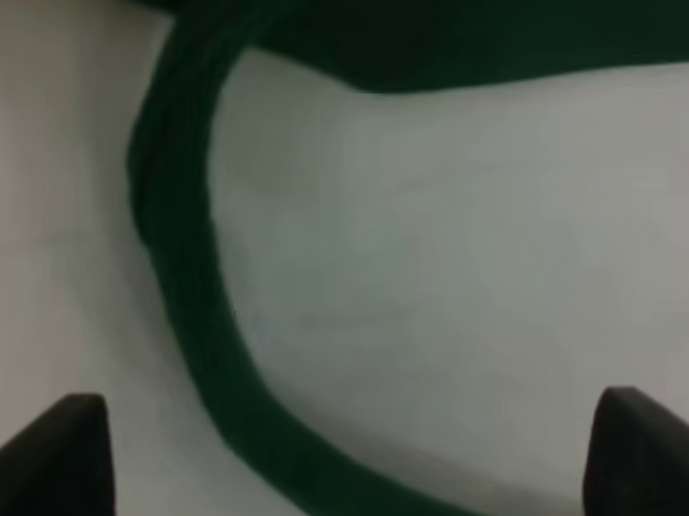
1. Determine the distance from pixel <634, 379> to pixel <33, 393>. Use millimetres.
About 137 millimetres
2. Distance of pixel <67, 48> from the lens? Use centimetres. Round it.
About 16 centimetres
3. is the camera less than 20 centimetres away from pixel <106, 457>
Yes
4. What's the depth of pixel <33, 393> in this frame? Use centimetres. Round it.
About 18 centimetres
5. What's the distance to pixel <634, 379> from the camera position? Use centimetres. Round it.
About 20 centimetres
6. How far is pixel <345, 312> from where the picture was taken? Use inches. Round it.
About 7 inches
